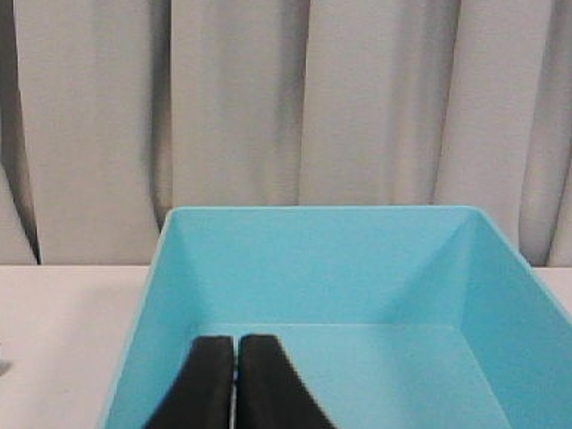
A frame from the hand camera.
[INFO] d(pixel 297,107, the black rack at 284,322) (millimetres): Black rack not found
